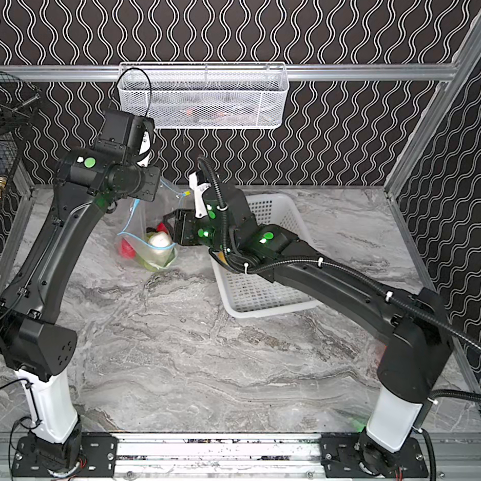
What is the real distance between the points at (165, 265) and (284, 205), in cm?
39.4
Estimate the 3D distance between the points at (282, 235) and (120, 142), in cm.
28.6
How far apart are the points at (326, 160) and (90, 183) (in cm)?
89.6
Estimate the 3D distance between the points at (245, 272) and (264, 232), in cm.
7.6
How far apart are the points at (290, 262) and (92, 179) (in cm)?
29.7
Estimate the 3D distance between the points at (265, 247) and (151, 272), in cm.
50.5
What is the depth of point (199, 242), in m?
0.726
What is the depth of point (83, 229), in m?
0.512
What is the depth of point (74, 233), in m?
0.497
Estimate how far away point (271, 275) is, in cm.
59.1
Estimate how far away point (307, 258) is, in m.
0.561
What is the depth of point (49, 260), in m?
0.480
